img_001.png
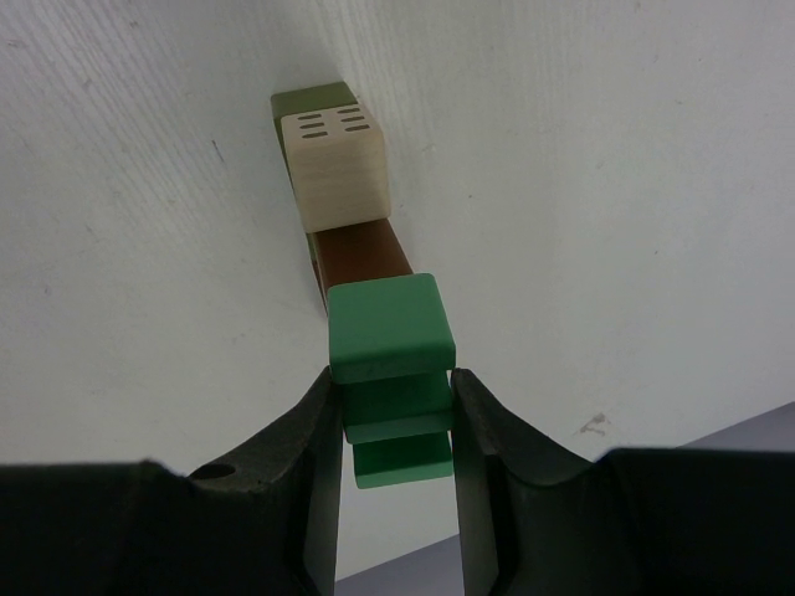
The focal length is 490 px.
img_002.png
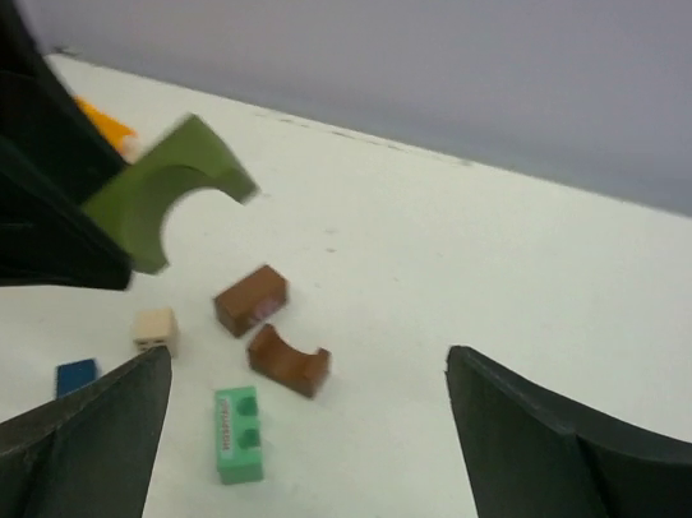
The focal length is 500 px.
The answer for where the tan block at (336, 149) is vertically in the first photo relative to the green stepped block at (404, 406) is up.
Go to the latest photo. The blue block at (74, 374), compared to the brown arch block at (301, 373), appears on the left side in the image.
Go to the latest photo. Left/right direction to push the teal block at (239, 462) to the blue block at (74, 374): left.
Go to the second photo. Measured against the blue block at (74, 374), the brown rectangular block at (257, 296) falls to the right in the image.
